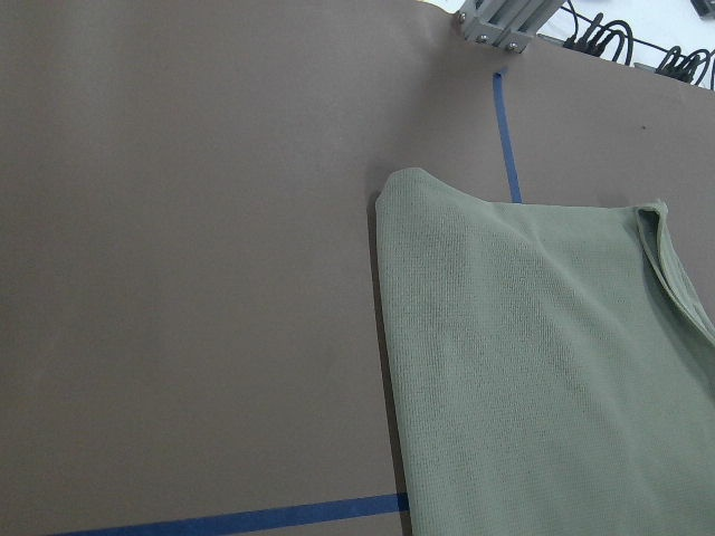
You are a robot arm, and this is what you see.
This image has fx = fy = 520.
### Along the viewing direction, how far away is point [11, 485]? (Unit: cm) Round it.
24 cm or so.

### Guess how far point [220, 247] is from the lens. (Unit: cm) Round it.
Point [220, 247] sits about 32 cm away.

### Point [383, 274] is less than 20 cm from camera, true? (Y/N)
N

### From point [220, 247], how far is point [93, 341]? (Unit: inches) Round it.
approx 3 in

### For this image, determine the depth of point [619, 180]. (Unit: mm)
It's roughly 491 mm from the lens.

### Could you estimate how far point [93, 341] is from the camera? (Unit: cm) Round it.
It's roughly 28 cm from the lens.

